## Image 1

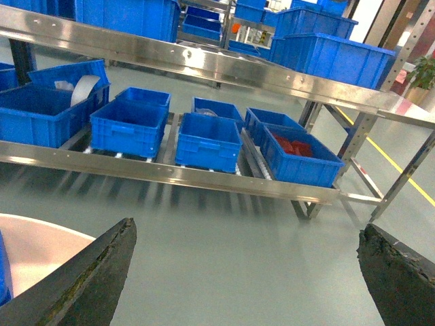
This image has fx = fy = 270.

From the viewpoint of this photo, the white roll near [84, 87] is 1.54 m away.
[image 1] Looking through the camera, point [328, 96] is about 1.15 m away.
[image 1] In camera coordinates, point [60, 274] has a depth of 0.07 m.
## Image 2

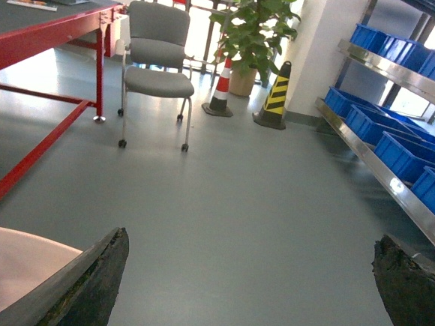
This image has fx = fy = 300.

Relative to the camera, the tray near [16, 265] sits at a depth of 0.25 m.
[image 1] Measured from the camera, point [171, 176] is 1.33 m away.
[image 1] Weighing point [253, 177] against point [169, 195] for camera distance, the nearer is point [253, 177].
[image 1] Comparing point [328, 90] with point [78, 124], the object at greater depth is point [78, 124].
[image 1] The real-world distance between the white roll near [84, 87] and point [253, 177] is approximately 1.08 m.
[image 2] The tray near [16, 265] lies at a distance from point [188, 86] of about 1.98 m.
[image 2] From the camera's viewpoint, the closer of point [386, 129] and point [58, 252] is point [58, 252].
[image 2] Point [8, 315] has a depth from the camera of 0.06 m.
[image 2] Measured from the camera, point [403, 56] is 1.96 m away.
